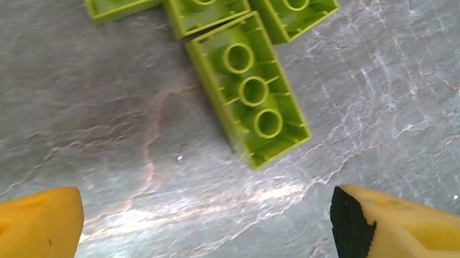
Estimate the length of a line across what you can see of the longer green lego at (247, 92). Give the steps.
True size ~ 3.5 cm
Opposite edges: (214, 108), (284, 75)
Size in the image = sqrt((284 - 214)**2 + (108 - 75)**2) = 77 px
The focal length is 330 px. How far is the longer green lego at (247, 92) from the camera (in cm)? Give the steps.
Distance = focal length * true size / size in the image = 330 * 3.5 / 77 = 15.0 cm
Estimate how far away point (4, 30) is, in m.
0.142
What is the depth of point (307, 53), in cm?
17.6
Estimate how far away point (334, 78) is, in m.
0.180
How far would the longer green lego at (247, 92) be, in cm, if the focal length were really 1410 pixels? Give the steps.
Distance = focal length * true size / size in the image = 1410 * 3.5 / 77 = 64.1 cm
